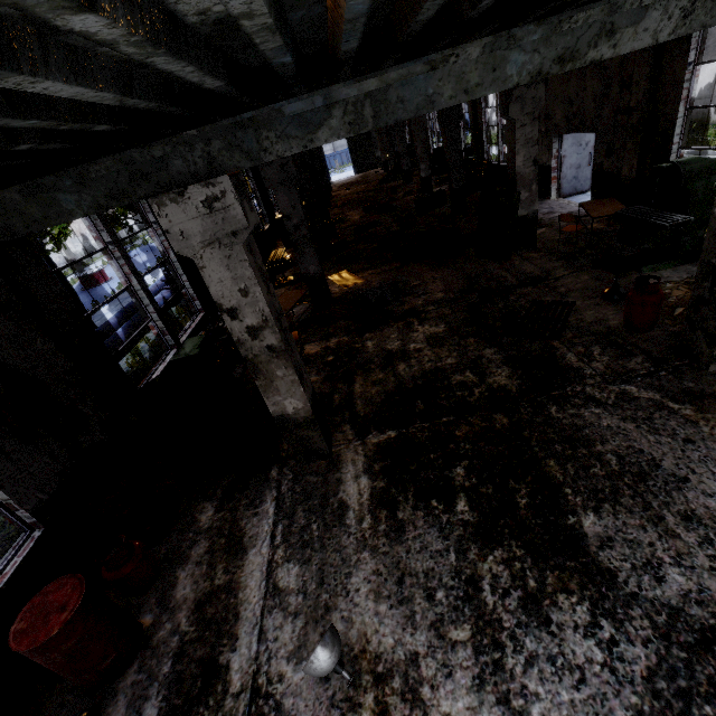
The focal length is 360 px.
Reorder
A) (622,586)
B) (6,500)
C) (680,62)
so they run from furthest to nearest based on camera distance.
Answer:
(680,62)
(6,500)
(622,586)

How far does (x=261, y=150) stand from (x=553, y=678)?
17.0ft

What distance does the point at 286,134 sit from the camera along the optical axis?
10.9 ft

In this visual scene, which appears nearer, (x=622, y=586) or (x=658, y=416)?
(x=622, y=586)

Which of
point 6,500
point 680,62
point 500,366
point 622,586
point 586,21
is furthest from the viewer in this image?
point 680,62

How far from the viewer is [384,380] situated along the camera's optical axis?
6738 millimetres

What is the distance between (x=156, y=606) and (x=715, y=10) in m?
8.07

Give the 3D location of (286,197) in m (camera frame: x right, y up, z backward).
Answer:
(-1.78, 4.03, -8.98)

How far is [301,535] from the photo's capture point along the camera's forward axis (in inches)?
176

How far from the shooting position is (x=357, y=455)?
535 centimetres

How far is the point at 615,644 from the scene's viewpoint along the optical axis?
2.93m

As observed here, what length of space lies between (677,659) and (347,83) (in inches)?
210

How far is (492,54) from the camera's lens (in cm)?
306

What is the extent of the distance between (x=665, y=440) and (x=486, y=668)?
3343mm

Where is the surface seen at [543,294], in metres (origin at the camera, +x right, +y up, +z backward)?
(4.09, 1.40, -7.91)

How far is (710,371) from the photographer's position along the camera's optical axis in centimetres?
498

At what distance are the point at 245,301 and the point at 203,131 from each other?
64.1 inches

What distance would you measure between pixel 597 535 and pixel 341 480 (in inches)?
119

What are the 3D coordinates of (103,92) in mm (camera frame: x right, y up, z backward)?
(-1450, 1513, -2039)

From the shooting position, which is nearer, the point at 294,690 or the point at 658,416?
the point at 294,690

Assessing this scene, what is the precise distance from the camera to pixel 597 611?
10.3 ft

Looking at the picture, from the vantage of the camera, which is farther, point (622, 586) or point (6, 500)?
point (6, 500)

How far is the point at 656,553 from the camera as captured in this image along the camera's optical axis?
3.38 m
